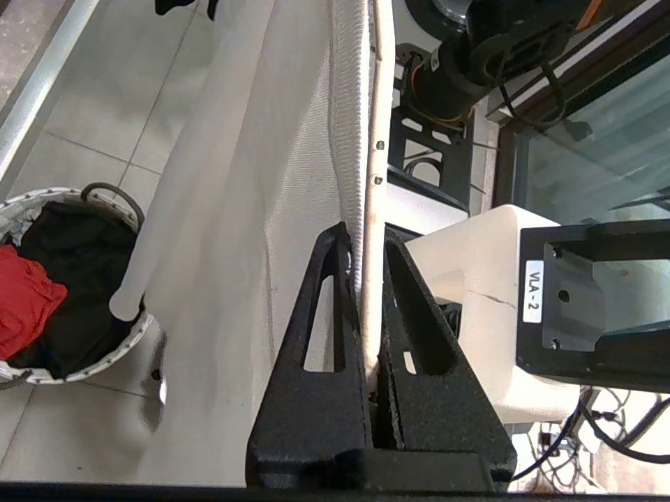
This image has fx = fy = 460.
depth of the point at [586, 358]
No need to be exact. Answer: roughly 0.26 m
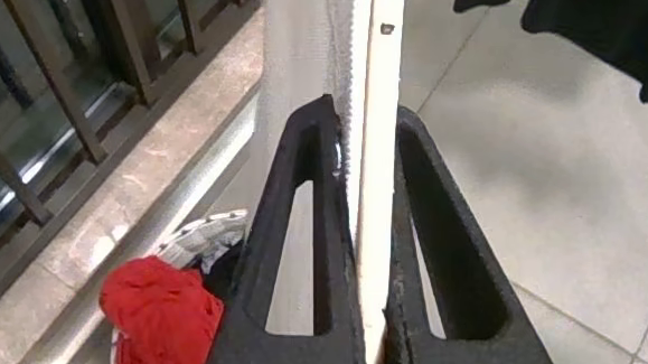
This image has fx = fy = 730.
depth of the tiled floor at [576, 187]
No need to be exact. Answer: roughly 1.47 m
